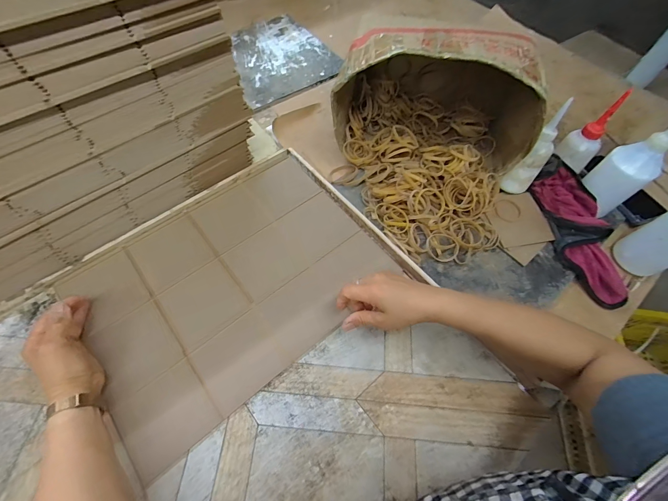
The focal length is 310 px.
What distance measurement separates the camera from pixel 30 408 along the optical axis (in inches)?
15.50

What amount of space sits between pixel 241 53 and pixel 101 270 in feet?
2.043

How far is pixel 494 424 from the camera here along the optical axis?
394 millimetres

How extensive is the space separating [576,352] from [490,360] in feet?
0.409

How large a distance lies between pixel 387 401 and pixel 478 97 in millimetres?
605

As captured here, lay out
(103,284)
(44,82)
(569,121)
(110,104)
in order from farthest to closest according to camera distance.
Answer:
(569,121), (103,284), (110,104), (44,82)

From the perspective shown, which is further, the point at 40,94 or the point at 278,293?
the point at 278,293

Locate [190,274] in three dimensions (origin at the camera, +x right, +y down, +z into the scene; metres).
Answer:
(-0.227, 0.038, 0.485)

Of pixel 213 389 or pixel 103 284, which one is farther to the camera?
pixel 103 284

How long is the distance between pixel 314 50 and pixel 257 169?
0.427m

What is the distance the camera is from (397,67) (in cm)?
62.5

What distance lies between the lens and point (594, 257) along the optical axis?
1.626ft

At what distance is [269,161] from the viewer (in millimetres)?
597

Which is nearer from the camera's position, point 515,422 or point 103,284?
point 515,422

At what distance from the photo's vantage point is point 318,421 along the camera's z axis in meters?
0.392

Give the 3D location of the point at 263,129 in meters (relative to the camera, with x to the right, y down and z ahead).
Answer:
(-0.152, -0.260, 0.660)

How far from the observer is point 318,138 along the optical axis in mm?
656

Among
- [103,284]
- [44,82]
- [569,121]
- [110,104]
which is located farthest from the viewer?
[569,121]

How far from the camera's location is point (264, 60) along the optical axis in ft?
2.515

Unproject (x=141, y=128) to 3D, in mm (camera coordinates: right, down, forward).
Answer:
(-261, -165, 415)

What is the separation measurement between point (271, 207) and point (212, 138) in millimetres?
144

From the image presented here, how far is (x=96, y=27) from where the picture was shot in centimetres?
32.3

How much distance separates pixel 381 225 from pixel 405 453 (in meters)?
0.326
